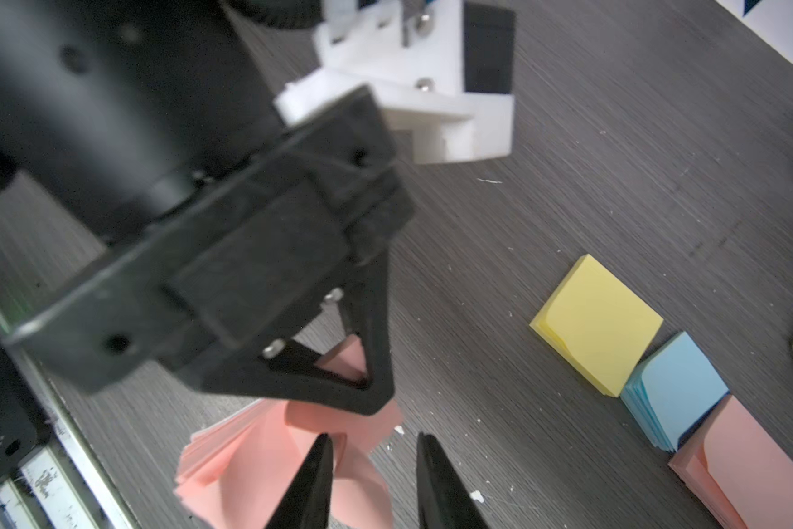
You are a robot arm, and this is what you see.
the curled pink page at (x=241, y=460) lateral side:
left
